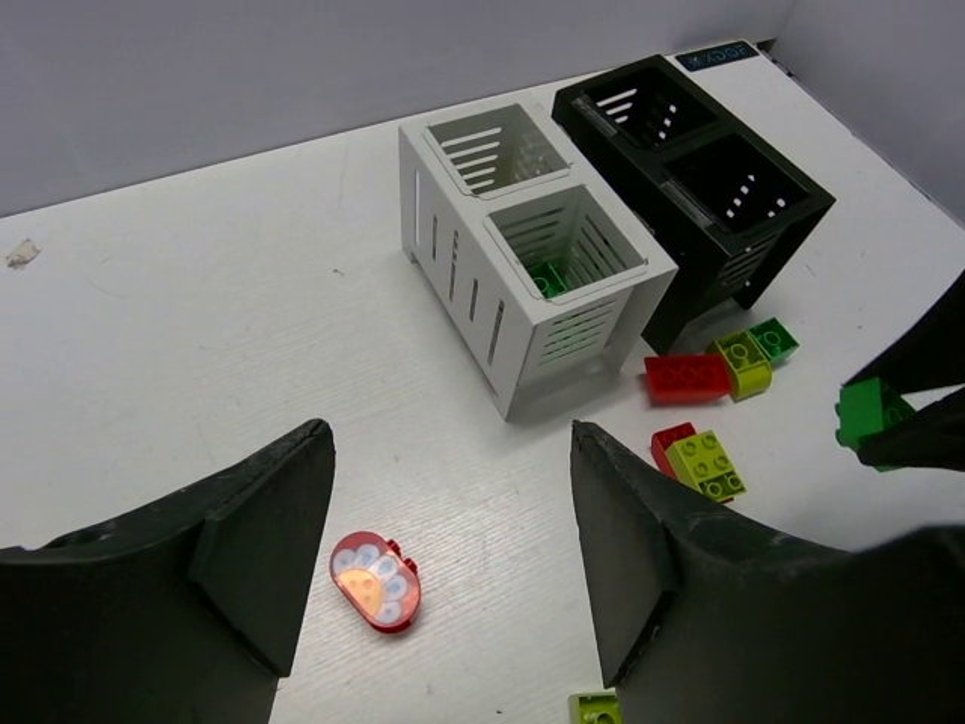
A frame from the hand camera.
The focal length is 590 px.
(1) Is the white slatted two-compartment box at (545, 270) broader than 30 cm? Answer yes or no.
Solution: no
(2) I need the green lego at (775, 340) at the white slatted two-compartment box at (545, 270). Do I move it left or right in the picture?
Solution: left
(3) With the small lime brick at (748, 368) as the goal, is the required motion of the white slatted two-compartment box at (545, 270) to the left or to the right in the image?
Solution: right
